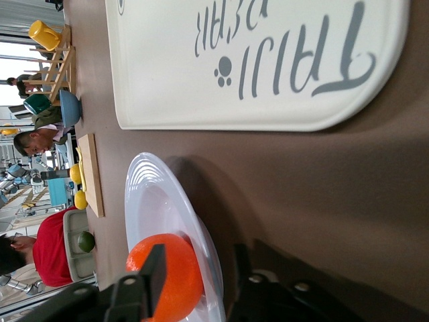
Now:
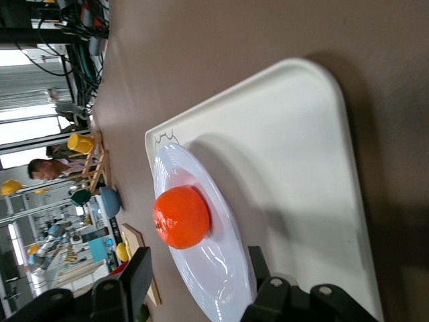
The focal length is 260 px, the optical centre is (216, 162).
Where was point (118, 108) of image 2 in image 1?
out of view
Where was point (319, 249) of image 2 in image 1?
out of view
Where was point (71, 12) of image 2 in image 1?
out of view
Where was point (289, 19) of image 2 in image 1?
out of view
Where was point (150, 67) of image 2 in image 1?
out of view
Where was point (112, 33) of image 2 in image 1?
out of view
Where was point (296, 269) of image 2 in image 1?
out of view
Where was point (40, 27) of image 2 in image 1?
out of view
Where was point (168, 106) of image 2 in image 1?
out of view
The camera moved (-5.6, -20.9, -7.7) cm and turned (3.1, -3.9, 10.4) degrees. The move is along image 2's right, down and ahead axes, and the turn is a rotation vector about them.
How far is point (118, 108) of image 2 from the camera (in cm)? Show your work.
Match in image 1: out of view, so can't triangulate
Estimated depth ≈ 64.8 cm
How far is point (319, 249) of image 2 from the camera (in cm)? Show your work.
Match in image 1: out of view, so can't triangulate
Estimated depth ≈ 18.2 cm
